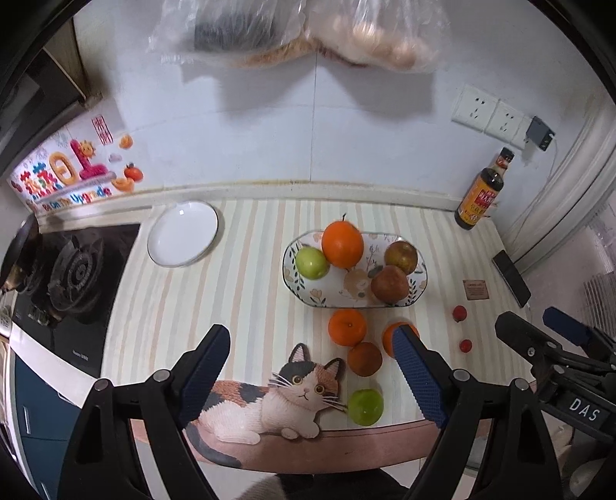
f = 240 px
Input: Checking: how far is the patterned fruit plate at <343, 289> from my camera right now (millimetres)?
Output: About 425 mm.
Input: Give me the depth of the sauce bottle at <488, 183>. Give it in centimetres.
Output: Looks like 39.2 cm.
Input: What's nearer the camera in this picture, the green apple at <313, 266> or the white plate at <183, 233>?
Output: Should be the green apple.
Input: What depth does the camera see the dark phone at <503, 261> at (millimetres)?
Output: 467 mm, roughly.
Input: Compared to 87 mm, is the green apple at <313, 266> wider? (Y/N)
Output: N.
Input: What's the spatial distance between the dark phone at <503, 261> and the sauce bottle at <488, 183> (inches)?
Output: Estimated: 8.7 in.
